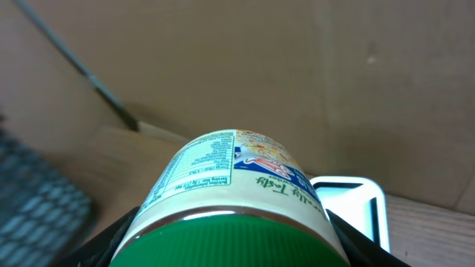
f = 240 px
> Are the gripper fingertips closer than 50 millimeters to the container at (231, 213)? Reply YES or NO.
YES.
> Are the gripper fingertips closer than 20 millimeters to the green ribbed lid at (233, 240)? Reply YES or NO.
NO.
